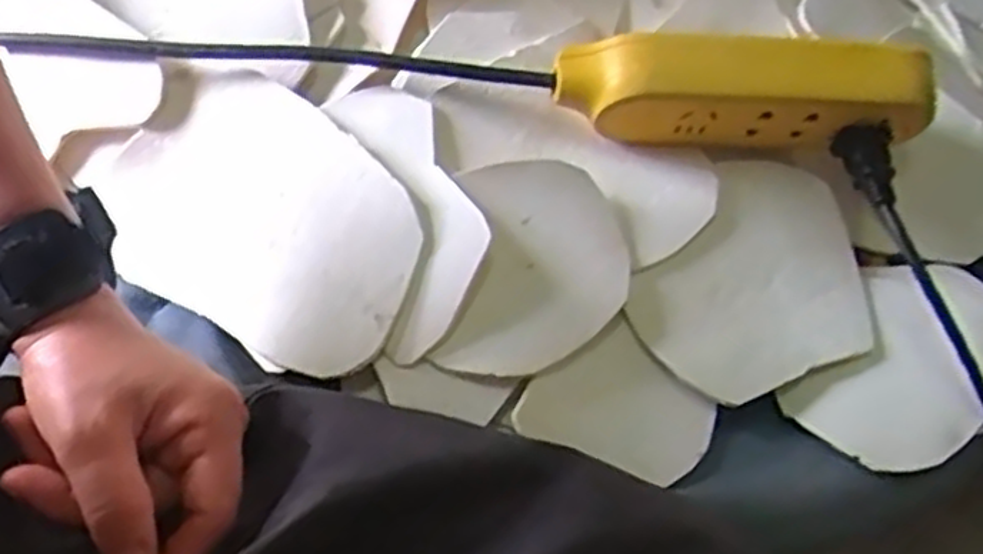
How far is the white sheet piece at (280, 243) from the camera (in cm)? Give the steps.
Edges: (122, 152), (398, 311)
True size ≈ 14.8 cm
Apparent size = √((398 - 122)² + (311 - 152)²) = 319 px
Focal length ≈ 910 px
Depth = focal length · true size / apparent size = 910 · 14.8 / 319 = 42.2 cm
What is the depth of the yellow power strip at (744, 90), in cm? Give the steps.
Edges: (556, 82), (935, 99)
True size ≈ 19.2 cm
Apparent size = √((935 - 556)² + (99 - 82)²) = 379 px
Depth = focal length · true size / apparent size = 910 · 19.2 / 379 = 46.1 cm
